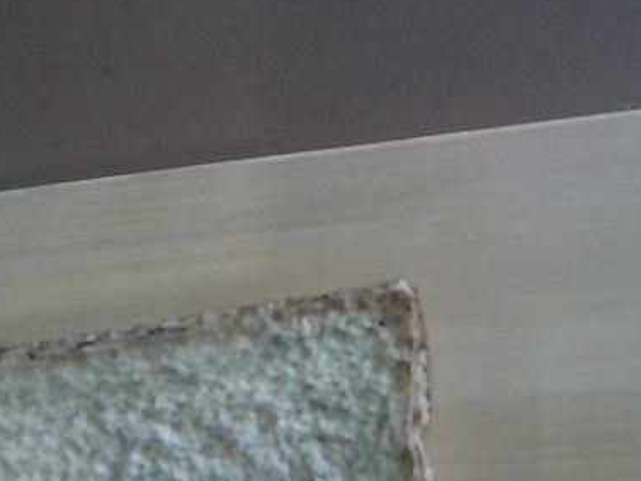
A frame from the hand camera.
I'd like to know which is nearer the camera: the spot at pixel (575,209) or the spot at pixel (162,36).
The spot at pixel (575,209).
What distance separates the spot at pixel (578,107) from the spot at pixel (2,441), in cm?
About 14.0 cm.
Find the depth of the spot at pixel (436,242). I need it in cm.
About 16.0 cm.
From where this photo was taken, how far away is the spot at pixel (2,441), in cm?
About 16.7 cm.
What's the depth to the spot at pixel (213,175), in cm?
About 17.2 cm.
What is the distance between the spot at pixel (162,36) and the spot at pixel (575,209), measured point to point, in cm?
About 10.5 cm.
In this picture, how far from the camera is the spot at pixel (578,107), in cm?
About 16.7 cm.
